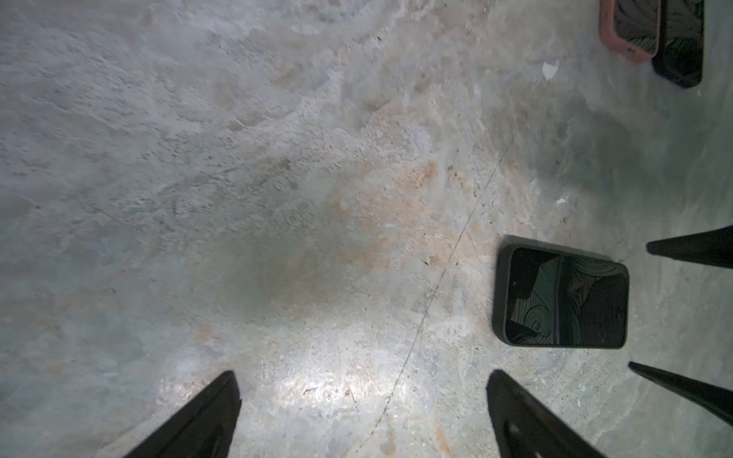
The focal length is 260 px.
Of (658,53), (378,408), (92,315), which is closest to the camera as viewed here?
(92,315)

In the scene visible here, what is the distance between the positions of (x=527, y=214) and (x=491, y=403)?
0.177 meters

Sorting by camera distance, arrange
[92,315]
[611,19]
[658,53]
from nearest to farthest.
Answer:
[92,315], [611,19], [658,53]

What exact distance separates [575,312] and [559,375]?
5.4 centimetres

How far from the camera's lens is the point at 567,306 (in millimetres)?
218

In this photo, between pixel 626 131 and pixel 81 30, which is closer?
pixel 81 30

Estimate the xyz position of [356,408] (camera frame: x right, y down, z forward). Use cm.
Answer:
(-0.3, 10.6, 16.8)

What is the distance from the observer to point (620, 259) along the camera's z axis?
0.833 feet

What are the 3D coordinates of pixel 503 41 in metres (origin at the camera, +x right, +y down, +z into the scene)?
(0.122, -0.155, 0.219)

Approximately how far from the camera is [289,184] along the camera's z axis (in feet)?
0.530

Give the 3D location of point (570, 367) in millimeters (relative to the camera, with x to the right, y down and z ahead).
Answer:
(187, 110, 228)

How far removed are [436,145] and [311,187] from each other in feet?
0.330

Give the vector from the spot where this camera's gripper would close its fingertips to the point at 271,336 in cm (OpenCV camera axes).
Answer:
(-5.3, 0.6, 6.1)

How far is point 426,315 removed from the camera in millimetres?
187

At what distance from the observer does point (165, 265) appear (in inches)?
5.52

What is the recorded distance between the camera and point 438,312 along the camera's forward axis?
190 millimetres

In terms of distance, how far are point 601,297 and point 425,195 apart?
19.1 cm

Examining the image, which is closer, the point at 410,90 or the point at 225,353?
the point at 225,353

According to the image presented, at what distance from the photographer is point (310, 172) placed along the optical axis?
0.166 meters

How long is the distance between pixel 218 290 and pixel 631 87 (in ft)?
1.388

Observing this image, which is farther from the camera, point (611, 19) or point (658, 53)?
point (658, 53)

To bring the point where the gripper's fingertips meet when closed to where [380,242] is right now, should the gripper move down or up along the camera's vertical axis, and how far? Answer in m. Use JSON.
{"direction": "up", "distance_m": 0.047}

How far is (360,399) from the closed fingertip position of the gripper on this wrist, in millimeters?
90

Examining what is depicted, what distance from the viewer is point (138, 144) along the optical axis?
139 millimetres

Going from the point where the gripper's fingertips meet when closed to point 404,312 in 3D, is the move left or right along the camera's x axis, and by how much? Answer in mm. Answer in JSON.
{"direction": "right", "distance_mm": 31}

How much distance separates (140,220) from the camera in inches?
5.42

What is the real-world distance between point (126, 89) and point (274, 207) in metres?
0.095
